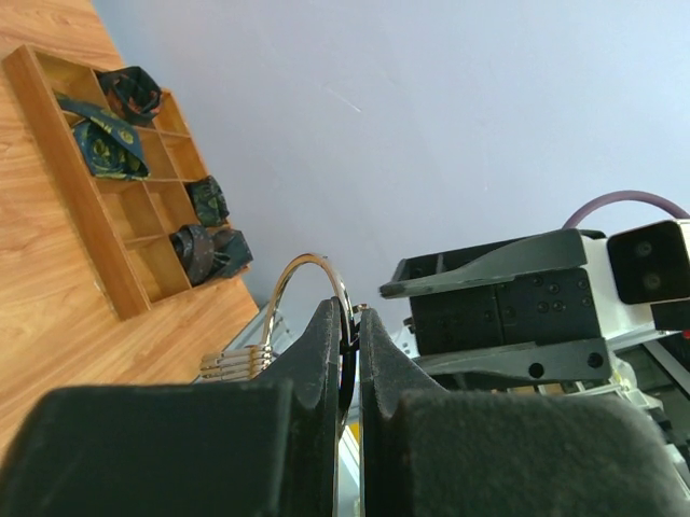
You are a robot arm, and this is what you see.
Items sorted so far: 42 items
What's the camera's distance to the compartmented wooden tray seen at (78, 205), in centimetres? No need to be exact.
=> 51 cm.
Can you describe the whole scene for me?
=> Two dark gripper fingers in the foreground are closed around a curved, shiny metal piece. Behind them is a wood-grain table with a sectioned wooden tray, some of its compartments filled with dark patterned fabric and others empty. A second black and white robot gripper reaches in from the right against a plain pale background.
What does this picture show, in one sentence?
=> A robot's gripper holds a curved, shiny metal object near a wooden table, where a divided wooden tray holds several dark patterned cloths, with another robot gripper on the right.
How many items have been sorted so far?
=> 42 items
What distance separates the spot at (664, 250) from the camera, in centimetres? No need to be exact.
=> 22 cm.
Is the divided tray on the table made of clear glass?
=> No, it looks like wood.
